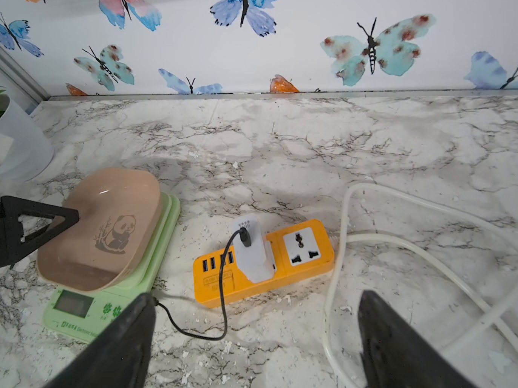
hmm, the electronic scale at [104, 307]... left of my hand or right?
left
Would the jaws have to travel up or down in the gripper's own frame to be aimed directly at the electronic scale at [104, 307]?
down
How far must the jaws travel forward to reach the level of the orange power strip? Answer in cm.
14.5
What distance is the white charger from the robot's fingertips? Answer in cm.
14.8
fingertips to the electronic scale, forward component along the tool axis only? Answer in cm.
14.9
